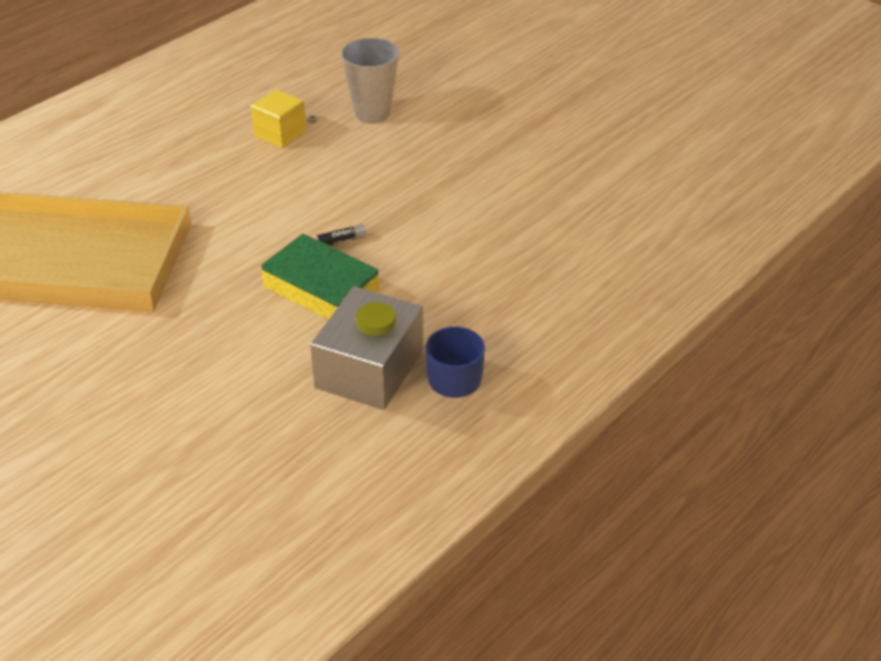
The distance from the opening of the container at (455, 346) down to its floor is 37 mm.
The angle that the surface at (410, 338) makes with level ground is 89°.
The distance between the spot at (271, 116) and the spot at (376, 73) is 125 mm.
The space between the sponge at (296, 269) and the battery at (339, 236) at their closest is 13 mm.
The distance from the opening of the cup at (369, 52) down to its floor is 77 mm.
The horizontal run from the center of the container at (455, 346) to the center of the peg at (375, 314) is 72 mm.
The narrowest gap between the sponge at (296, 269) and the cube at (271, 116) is 192 mm.
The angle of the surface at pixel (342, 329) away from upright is 90°.
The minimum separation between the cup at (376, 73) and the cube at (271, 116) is 55 mm.
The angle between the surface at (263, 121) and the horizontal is 90°.
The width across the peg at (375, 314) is 35 mm.
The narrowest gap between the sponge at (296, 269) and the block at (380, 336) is 16 mm.
